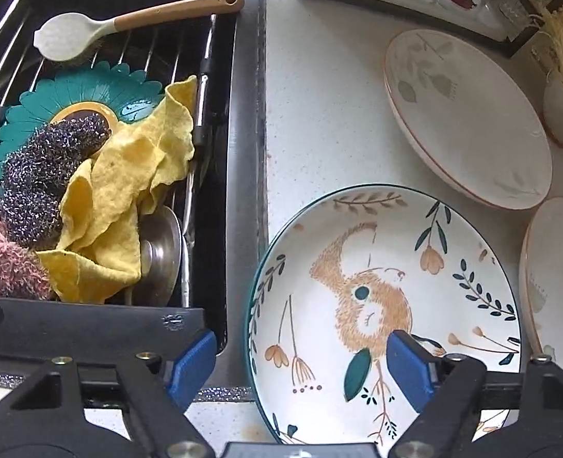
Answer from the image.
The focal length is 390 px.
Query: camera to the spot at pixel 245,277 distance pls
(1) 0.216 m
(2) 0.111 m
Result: 1
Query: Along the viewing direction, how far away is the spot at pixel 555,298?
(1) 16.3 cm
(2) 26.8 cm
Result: 2
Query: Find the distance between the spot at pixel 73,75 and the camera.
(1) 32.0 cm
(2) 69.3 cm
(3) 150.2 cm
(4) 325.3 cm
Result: 1
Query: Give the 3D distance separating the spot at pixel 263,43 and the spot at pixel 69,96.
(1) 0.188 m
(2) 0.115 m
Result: 1
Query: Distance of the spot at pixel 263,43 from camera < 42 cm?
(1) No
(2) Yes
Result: 2
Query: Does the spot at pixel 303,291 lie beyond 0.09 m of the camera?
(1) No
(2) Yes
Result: 2
